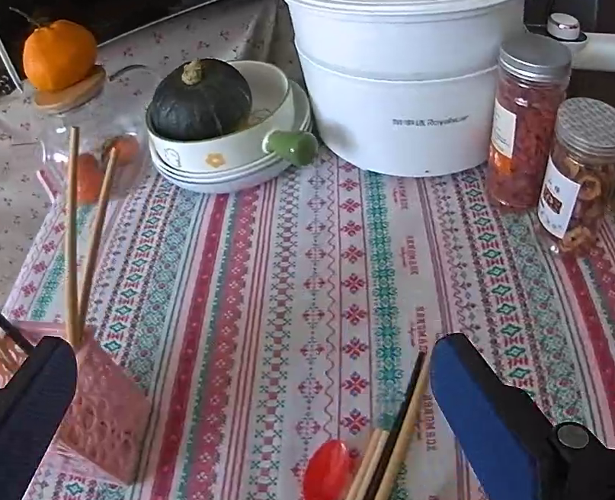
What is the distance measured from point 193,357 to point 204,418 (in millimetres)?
51

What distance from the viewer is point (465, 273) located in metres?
0.356

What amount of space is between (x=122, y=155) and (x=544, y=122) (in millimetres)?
436

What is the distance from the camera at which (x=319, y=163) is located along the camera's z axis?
0.465m

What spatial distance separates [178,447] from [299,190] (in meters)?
0.257

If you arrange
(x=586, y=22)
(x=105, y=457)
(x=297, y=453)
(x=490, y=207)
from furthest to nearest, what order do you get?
(x=586, y=22) → (x=490, y=207) → (x=297, y=453) → (x=105, y=457)

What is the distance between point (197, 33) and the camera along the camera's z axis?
1.905ft

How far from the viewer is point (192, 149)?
1.306 feet

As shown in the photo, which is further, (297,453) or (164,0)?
(164,0)

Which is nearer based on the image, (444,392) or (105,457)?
(444,392)

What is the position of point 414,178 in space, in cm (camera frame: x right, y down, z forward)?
(10.1, -6.5, 43.1)

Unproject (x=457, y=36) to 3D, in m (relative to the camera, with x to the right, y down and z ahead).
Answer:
(0.113, -0.151, 0.305)

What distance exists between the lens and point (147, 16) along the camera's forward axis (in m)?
0.507

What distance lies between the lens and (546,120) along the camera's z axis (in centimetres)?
30.7

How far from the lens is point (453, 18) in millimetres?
291

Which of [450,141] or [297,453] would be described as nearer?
[297,453]

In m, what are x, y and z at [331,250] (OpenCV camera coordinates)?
(0.020, 0.000, 0.390)

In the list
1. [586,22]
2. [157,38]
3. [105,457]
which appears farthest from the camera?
[157,38]

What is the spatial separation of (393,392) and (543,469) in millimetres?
241

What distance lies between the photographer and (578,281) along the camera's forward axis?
0.329 meters

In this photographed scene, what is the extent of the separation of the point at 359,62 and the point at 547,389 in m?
0.276

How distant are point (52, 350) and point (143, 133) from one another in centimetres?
45.6

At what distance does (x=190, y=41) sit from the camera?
58.2 centimetres
